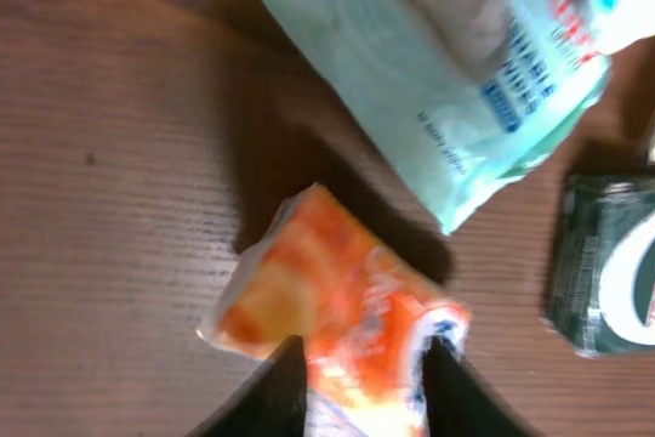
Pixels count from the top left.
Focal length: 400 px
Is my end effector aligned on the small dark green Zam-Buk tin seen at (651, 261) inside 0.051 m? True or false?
False
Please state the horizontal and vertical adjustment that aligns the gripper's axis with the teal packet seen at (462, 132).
To line the gripper up with the teal packet seen at (462, 132) in its own frame, it should move 0.027 m to the right and 0.047 m up.
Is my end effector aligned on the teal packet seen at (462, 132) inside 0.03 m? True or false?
False
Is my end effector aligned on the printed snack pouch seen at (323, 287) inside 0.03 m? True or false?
True
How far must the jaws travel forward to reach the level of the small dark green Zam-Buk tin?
0.042 m ahead.
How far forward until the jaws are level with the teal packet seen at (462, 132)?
0.033 m along the approach axis.
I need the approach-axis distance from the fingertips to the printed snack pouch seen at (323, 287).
The printed snack pouch seen at (323, 287) is 0.020 m ahead.
